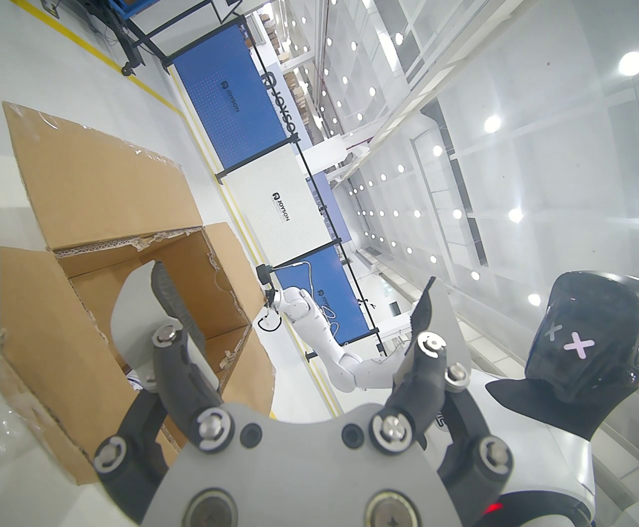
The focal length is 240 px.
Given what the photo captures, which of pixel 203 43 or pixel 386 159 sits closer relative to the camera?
pixel 203 43

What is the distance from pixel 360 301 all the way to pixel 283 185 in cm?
190.4

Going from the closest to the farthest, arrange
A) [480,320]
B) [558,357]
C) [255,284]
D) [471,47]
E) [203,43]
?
[558,357] < [255,284] < [203,43] < [471,47] < [480,320]

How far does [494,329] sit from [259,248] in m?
5.46

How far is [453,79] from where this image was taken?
13.473 ft

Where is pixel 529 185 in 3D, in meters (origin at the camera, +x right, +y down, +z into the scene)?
(3.642, -1.331, 3.650)

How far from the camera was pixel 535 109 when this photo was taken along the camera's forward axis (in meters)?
3.18

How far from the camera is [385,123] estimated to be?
5206mm

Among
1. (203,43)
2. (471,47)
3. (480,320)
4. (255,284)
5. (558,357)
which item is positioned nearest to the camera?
(558,357)

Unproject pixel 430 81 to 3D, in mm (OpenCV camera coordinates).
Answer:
(2177, -3265, 3971)

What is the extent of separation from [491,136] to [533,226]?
169.8cm

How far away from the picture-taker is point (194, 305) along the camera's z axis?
1.626ft

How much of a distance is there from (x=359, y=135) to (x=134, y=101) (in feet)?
16.75

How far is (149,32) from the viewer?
220.7 centimetres

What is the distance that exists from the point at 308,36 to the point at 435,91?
155.54 inches

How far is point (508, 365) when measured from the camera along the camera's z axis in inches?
180.54

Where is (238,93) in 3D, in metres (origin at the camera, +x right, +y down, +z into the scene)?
(-0.814, -2.135, 2.830)

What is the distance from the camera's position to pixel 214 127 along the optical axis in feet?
9.65

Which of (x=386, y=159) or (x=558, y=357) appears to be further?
(x=386, y=159)

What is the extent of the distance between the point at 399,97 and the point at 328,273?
421.2 cm

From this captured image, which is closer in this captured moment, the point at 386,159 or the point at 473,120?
the point at 473,120

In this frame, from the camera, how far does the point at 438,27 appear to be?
3496 mm

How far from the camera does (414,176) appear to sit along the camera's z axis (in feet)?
19.33
